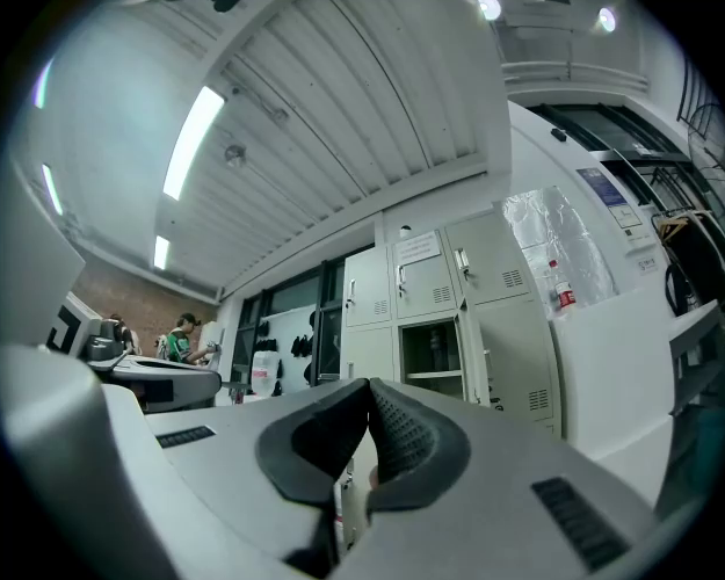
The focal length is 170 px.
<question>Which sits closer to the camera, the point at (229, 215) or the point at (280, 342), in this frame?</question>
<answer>the point at (229, 215)</answer>
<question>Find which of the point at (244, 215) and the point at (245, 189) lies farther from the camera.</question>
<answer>the point at (244, 215)</answer>
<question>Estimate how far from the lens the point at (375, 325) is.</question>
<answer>about 0.87 meters</answer>
